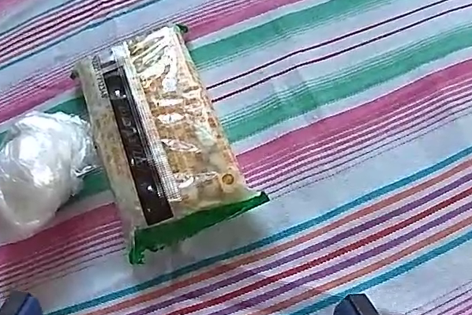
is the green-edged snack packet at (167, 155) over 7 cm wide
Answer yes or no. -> No.
